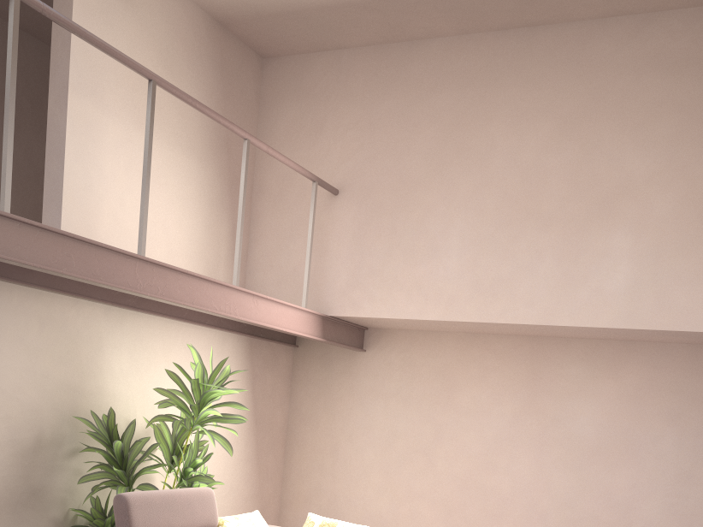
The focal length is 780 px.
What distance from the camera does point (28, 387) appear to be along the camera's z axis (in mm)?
4639

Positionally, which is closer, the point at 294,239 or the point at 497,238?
the point at 497,238

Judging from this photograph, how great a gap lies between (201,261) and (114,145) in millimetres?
1088

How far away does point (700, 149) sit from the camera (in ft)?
17.4

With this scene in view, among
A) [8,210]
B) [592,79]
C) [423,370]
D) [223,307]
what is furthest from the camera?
[423,370]

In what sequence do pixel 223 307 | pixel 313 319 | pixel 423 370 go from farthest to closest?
1. pixel 423 370
2. pixel 313 319
3. pixel 223 307

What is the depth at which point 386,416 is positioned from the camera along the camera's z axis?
664 cm

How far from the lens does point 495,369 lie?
6281mm

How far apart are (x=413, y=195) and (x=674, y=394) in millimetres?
2441

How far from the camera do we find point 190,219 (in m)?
6.16

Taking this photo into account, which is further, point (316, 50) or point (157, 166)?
point (316, 50)

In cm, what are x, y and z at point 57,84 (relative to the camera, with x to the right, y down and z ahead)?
(-177, -102, 528)

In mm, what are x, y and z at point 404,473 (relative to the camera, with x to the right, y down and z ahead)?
(450, 1740, 6445)

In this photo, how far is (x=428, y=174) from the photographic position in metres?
6.15

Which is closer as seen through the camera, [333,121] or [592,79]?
[592,79]

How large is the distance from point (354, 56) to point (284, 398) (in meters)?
2.80

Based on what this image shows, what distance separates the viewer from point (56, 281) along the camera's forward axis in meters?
4.88

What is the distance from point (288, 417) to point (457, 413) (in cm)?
165

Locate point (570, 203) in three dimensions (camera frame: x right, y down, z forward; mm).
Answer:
(1499, -398, 5605)

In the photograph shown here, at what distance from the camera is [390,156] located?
6338mm

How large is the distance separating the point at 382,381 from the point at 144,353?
212 cm

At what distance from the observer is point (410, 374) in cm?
662

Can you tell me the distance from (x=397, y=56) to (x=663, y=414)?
333 cm
